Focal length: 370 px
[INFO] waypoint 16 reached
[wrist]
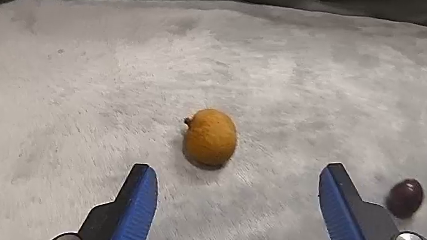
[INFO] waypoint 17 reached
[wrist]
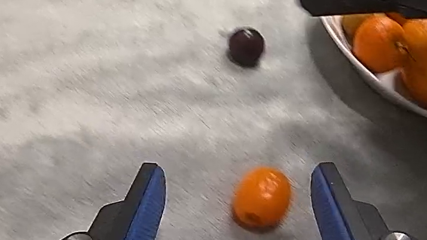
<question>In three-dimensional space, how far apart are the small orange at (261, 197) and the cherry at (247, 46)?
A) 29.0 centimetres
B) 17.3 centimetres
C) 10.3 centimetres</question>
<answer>C) 10.3 centimetres</answer>
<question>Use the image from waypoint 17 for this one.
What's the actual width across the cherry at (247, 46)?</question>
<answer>2.3 centimetres.</answer>
